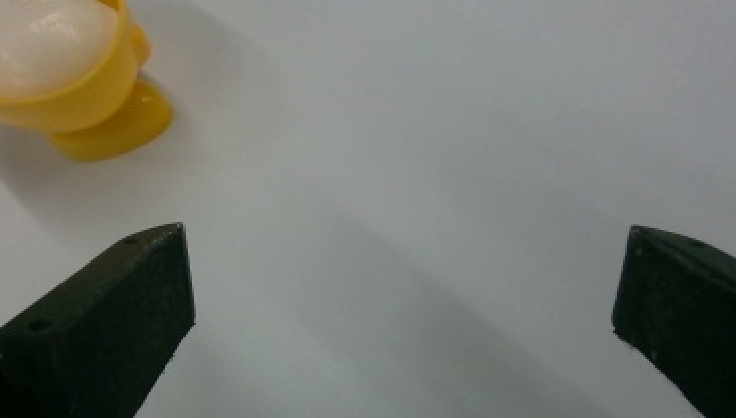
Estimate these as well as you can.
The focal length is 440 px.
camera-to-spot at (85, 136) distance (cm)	17.7
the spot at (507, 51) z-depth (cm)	21.5
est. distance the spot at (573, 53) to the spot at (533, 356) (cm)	14.9
